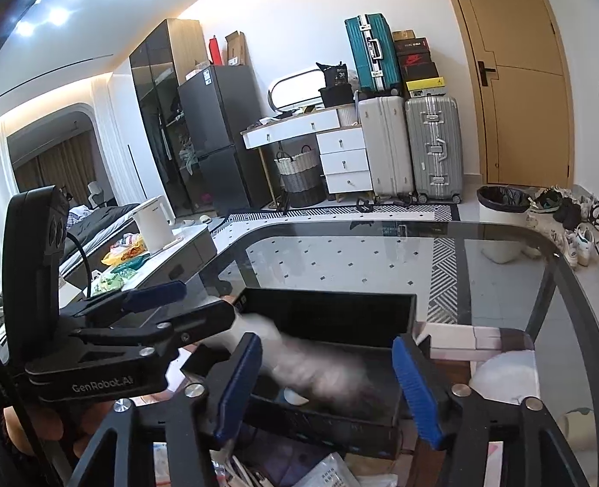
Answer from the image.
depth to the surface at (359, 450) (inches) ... 5.7
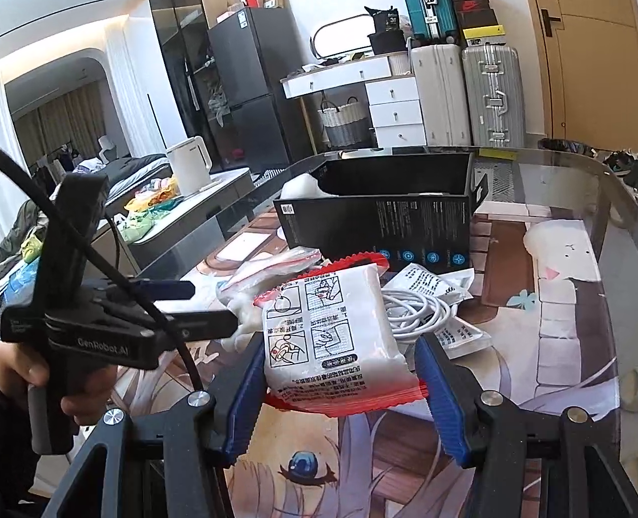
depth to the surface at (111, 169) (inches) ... 74.1
